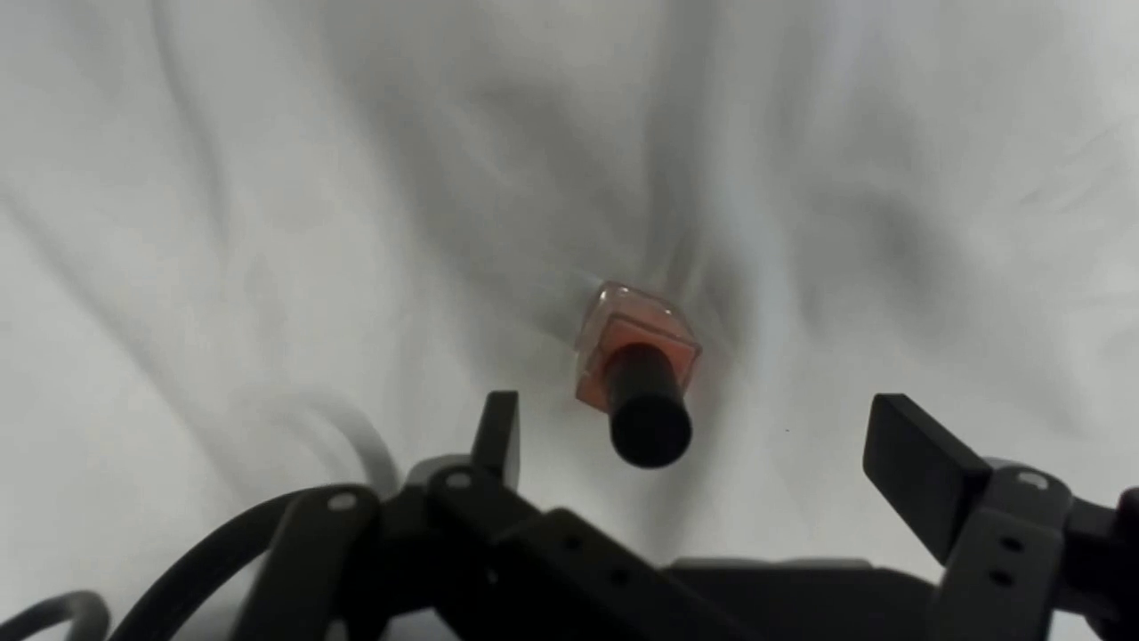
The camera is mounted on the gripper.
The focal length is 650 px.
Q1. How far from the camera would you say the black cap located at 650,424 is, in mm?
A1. Roughly 137 mm from the viewpoint.

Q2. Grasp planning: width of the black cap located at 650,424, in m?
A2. Somewhere near 0.016 m.

